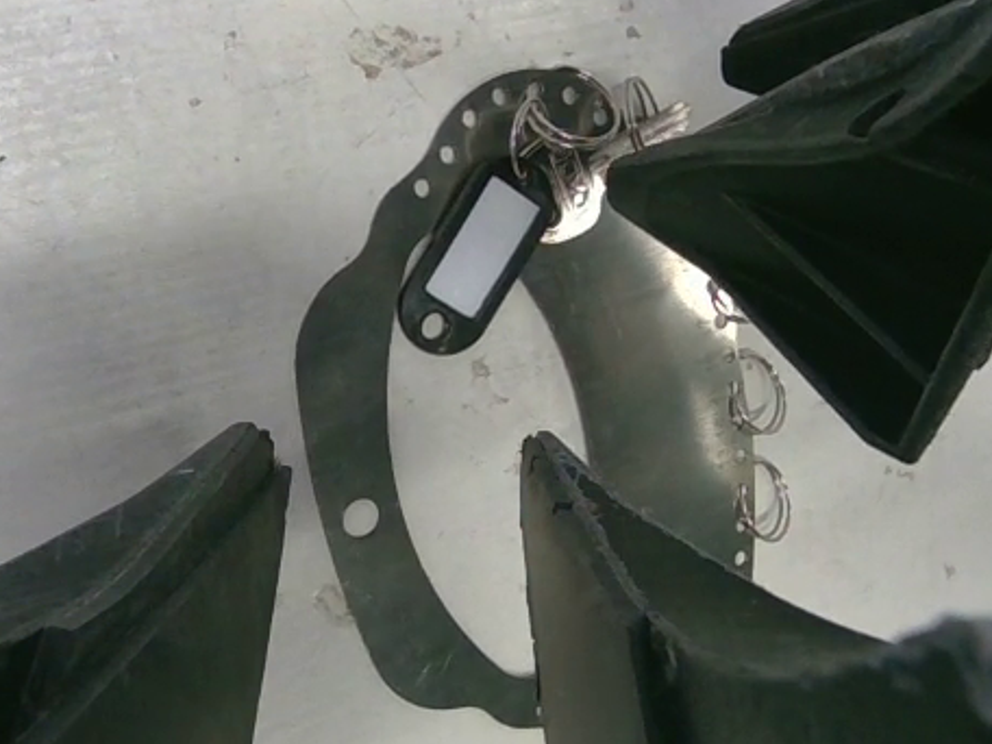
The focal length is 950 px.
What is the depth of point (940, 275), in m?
0.151
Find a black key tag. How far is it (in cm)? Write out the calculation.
Location: (492, 222)
Edges: (415, 346), (527, 172)
Span in pixels = √((527 − 415)² + (346 − 172)²) = 207 px
Physical span ≈ 4.8 cm
Depth = focal length × physical span ÷ span in pixels = 950 × 4.8 ÷ 207 = 22.0 cm
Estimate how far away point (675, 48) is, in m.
0.238
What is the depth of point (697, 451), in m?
0.255
